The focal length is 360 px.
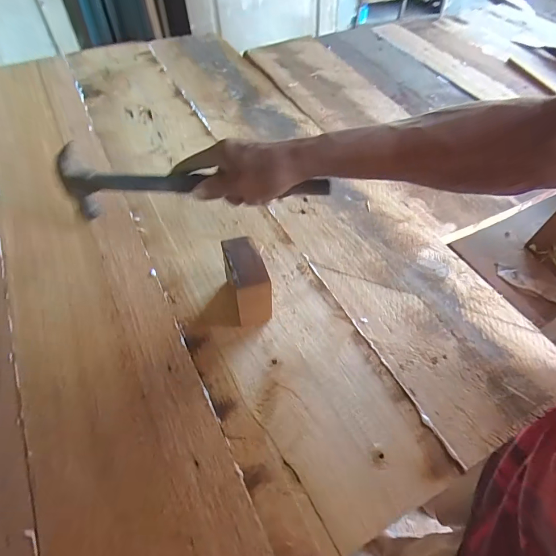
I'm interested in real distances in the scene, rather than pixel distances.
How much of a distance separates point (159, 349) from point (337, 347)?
0.204 metres

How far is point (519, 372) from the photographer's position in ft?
1.325

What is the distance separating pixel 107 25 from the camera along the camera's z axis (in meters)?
2.199

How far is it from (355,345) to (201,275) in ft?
0.709

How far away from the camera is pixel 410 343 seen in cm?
42.5

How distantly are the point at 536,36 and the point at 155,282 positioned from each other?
1.247 metres

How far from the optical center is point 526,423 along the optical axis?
370 millimetres

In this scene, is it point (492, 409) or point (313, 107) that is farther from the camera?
point (313, 107)

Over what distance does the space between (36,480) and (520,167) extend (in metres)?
0.543

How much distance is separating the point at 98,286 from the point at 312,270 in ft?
0.916

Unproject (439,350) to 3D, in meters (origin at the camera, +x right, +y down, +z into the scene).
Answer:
(0.187, 0.084, 0.420)

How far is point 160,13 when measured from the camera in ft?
6.796

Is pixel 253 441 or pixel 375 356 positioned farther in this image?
pixel 375 356

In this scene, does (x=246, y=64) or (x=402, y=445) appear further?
(x=246, y=64)

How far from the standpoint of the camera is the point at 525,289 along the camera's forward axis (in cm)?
161.9

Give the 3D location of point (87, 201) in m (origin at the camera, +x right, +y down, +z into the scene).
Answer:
(-0.254, -0.102, 0.483)

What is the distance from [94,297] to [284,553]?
0.349 meters

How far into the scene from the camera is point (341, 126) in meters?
0.706

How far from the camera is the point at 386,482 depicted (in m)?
0.336

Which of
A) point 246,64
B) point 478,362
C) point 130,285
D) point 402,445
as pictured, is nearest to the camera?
point 402,445

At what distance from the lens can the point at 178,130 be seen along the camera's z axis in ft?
2.256

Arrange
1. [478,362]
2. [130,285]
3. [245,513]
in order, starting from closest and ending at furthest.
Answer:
[245,513] → [478,362] → [130,285]

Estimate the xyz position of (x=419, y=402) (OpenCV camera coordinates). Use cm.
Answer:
(14.9, 13.1, 38.2)
